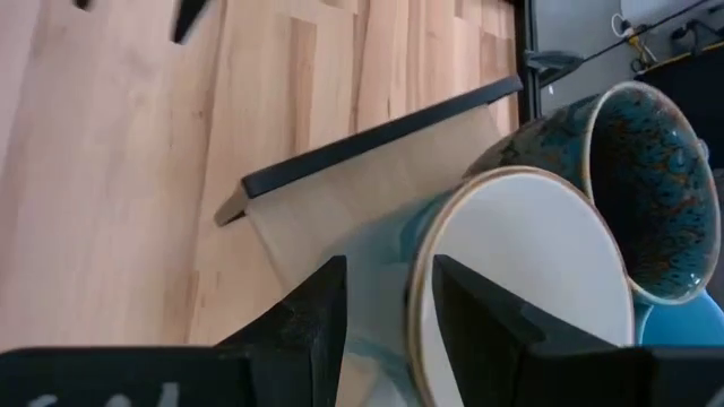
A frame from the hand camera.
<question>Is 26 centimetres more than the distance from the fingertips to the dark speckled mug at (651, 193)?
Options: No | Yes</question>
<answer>Yes</answer>
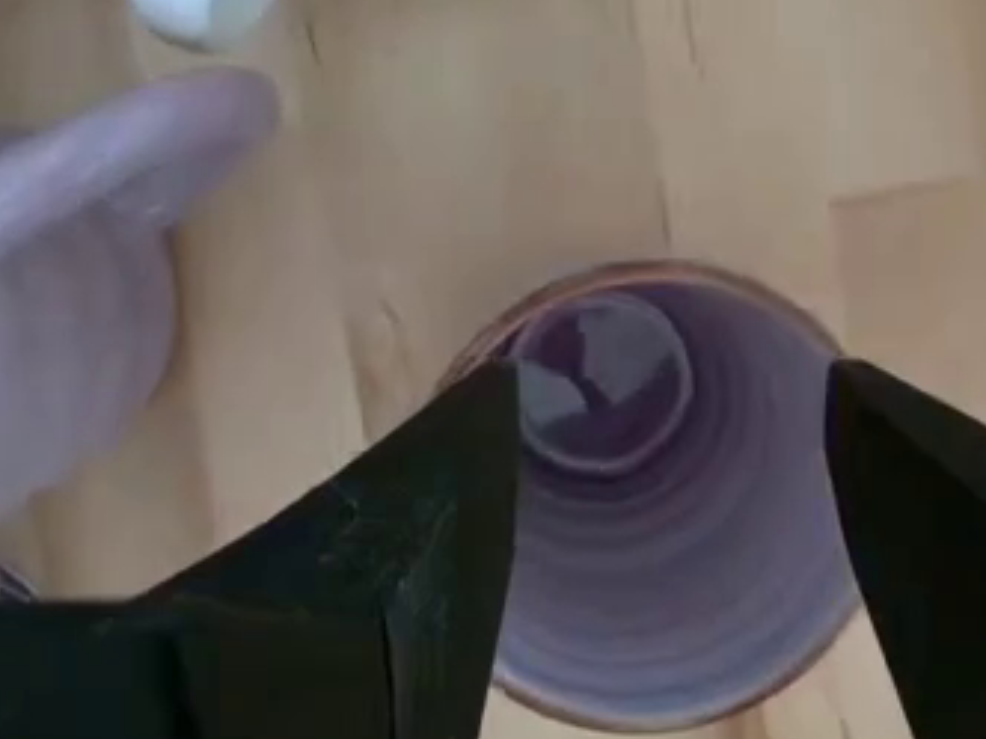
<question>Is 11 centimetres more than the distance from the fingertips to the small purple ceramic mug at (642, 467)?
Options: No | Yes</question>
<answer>No</answer>
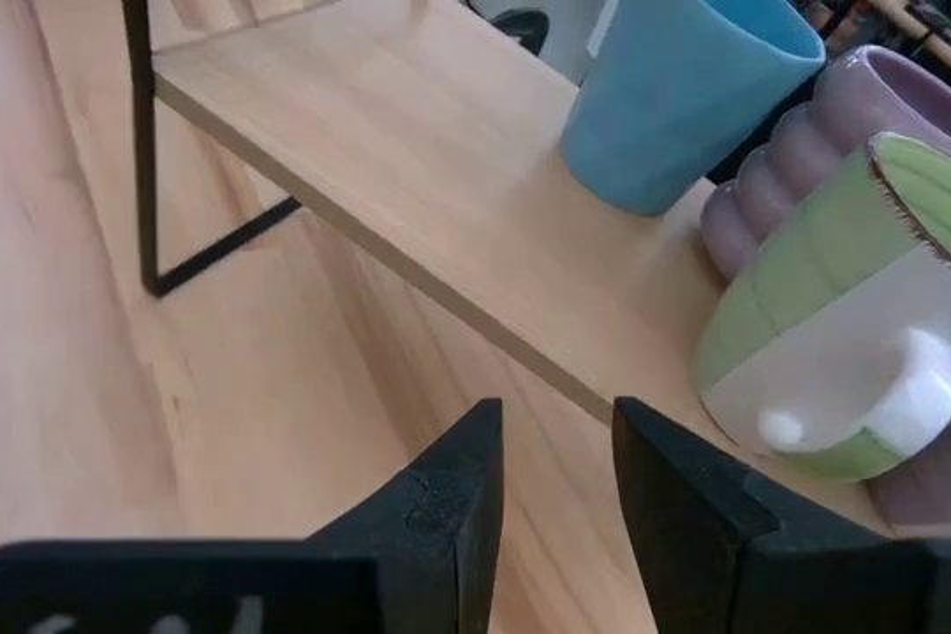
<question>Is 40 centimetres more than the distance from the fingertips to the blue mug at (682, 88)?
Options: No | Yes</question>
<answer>Yes</answer>
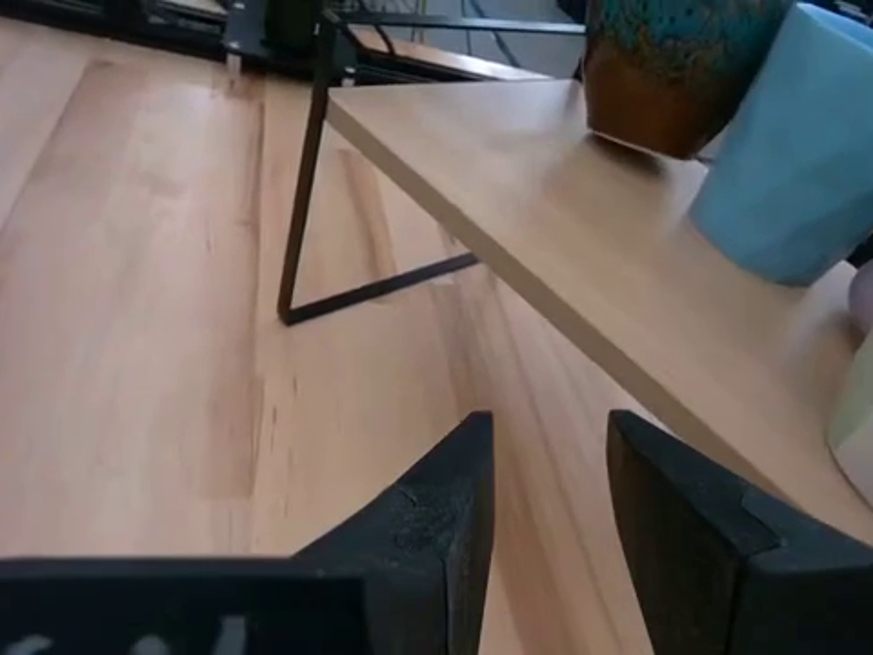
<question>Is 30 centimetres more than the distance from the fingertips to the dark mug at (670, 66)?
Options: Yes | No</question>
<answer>Yes</answer>
